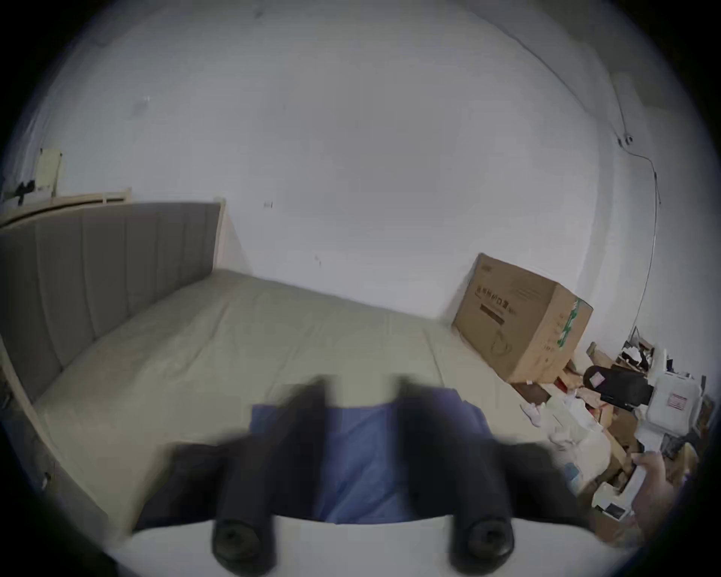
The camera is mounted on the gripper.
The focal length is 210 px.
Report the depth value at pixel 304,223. 1045 mm
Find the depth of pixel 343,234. 1091 mm
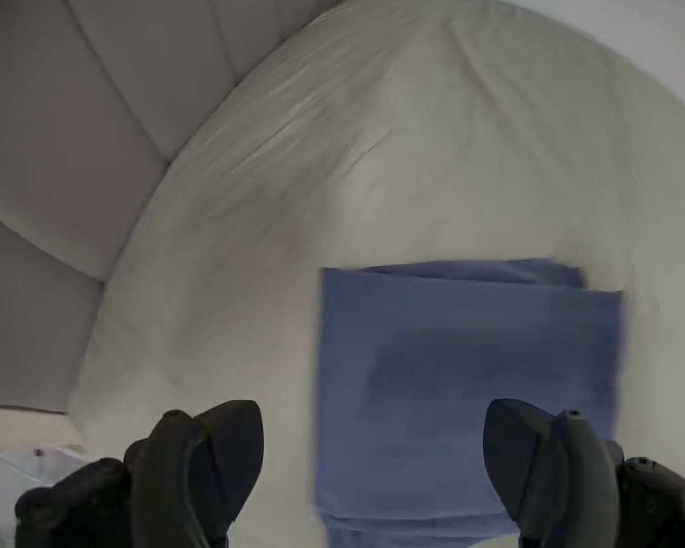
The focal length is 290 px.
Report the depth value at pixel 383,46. 330 mm
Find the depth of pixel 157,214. 254 mm
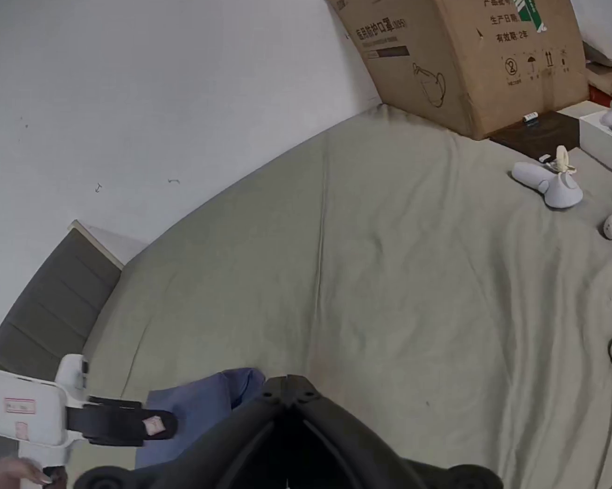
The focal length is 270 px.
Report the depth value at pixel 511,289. 251 mm
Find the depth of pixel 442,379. 226 mm
